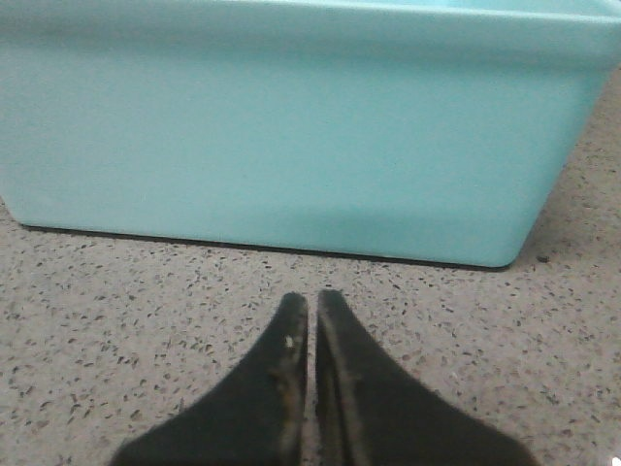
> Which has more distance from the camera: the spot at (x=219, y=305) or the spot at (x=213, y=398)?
The spot at (x=219, y=305).
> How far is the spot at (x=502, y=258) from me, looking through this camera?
Approximately 19.9 centimetres.
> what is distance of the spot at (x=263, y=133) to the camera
Approximately 16.9 centimetres.
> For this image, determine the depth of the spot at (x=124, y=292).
Approximately 18.6 centimetres.
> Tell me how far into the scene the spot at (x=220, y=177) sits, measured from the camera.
Approximately 18.3 centimetres.
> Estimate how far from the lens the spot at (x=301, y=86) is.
Approximately 15.7 centimetres.
